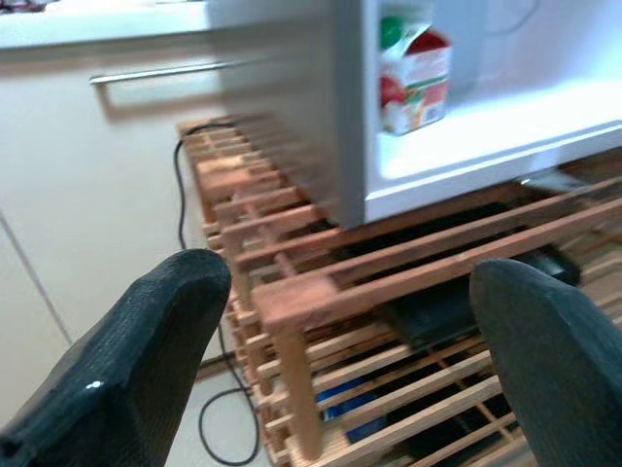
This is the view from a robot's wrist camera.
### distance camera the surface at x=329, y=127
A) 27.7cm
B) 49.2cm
A)

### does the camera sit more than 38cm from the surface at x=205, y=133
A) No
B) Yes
B)

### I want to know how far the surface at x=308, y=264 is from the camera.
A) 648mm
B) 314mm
B)

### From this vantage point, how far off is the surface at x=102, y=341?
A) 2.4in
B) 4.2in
A)

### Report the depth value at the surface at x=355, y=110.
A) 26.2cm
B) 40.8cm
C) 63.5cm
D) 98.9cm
A)

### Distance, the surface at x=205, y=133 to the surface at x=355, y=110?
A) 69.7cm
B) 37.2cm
B)

